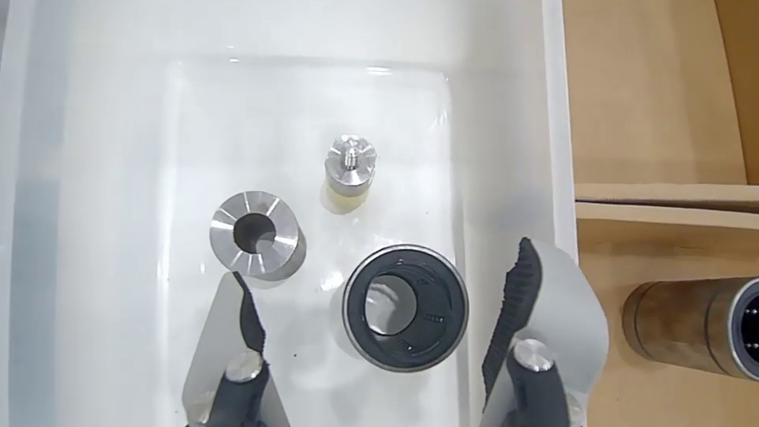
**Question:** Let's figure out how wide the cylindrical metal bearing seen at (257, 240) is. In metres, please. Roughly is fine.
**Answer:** 0.04m

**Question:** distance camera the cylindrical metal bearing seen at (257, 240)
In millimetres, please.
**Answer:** 167mm

